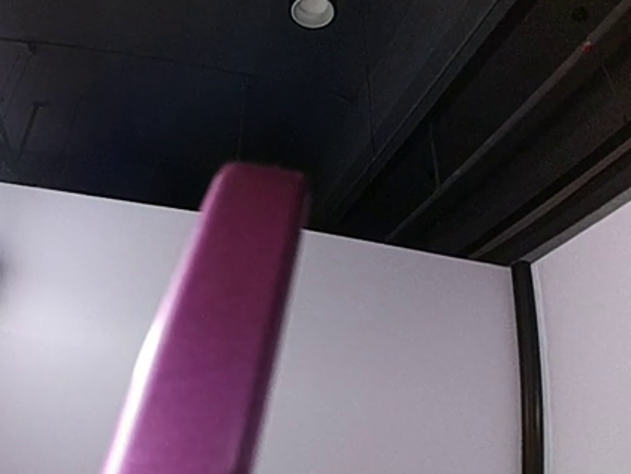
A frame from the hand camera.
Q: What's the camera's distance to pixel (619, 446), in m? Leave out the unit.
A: 0.64
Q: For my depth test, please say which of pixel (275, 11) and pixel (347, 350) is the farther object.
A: pixel (275, 11)
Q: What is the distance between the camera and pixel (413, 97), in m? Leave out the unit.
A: 2.60
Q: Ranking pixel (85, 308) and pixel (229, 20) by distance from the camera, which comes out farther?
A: pixel (229, 20)
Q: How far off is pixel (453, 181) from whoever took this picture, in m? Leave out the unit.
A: 2.80
